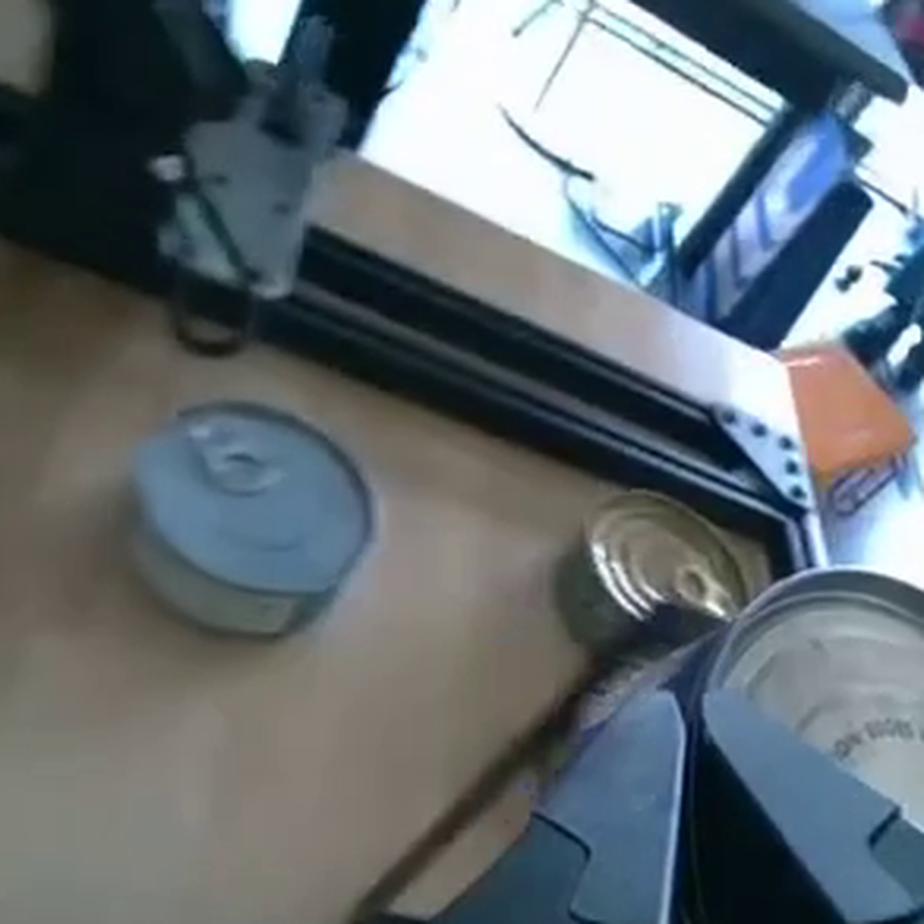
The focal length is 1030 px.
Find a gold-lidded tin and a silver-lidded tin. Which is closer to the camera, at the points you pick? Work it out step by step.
Gold-lidded tin: pixel (648, 559), depth ≈ 46.8 cm
Silver-lidded tin: pixel (247, 487), depth ≈ 36.1 cm
Comparison: 36.1 < 46.8
Answer: silver-lidded tin
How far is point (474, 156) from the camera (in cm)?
246.1
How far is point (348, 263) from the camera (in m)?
0.487
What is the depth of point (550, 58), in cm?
294.0
